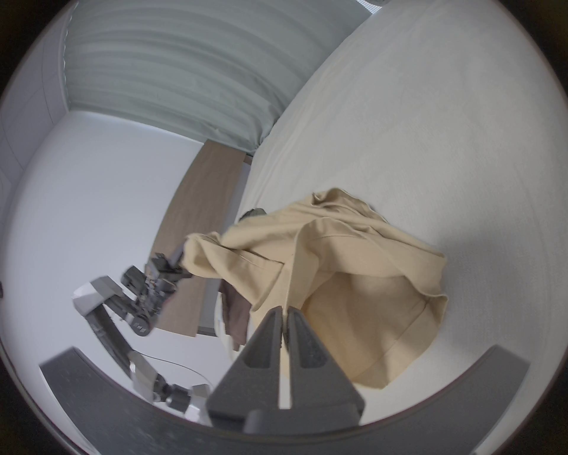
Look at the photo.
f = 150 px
the surface at column 253, row 123-the surface at column 206, row 333 closer to camera = the surface at column 206, row 333
the surface at column 264, row 198-the surface at column 363, row 199 closer to camera = the surface at column 363, row 199
the surface at column 186, row 195-the surface at column 399, row 177 closer to camera = the surface at column 399, row 177
the surface at column 399, row 177 ↔ the surface at column 253, row 123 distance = 1270 mm
